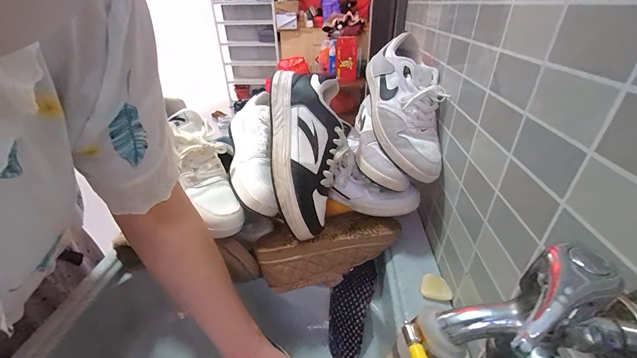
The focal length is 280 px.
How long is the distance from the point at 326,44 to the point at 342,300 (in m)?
2.46

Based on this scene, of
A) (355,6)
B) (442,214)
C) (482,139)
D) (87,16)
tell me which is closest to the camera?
(87,16)

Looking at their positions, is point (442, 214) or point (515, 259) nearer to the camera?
point (515, 259)

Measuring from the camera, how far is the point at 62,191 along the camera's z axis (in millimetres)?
236

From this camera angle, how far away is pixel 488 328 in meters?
0.15

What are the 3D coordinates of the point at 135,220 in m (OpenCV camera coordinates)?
(-0.206, 0.046, 0.314)

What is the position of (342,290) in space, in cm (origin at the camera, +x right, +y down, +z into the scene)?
(4.2, 19.7, 49.3)

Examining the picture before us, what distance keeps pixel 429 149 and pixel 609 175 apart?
0.26 metres

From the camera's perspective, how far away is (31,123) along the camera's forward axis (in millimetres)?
195

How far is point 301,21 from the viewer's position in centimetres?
259.9

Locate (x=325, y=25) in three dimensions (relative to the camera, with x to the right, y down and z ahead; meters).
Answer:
(0.063, -1.414, 2.558)

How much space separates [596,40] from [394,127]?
0.850 feet

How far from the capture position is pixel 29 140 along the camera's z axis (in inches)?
7.83

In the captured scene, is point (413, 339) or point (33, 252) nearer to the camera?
point (413, 339)

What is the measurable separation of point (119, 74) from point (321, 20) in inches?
108.97

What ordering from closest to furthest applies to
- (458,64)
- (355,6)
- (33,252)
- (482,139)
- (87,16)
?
(87,16)
(33,252)
(482,139)
(458,64)
(355,6)

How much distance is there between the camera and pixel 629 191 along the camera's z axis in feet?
0.51

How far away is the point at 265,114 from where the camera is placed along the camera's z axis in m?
0.50

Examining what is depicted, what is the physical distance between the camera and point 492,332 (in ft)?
0.48

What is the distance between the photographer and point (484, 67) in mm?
308

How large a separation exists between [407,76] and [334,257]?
31.1 centimetres

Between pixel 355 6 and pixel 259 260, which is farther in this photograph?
pixel 355 6

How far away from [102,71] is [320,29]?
2.59 m
